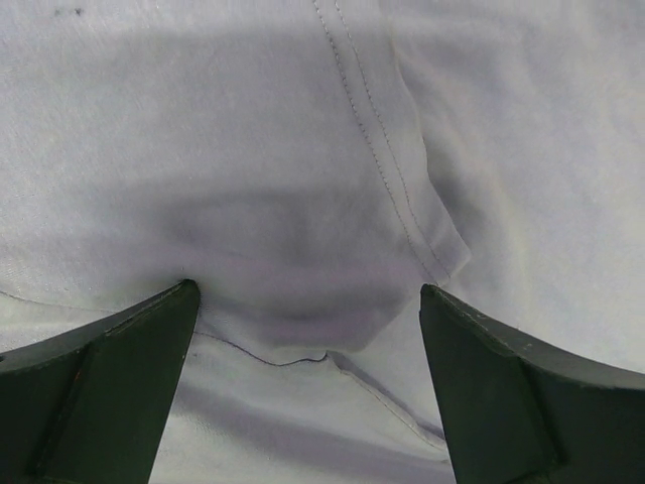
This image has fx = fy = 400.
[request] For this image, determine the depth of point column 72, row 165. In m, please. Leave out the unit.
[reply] 0.129
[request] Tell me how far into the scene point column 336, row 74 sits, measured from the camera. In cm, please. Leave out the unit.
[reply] 13.9
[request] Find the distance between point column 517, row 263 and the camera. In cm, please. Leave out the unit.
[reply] 18.7
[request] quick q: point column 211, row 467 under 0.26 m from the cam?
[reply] yep
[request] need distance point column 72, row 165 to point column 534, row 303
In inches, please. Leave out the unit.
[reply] 8.2
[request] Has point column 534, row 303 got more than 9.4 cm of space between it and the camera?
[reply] yep
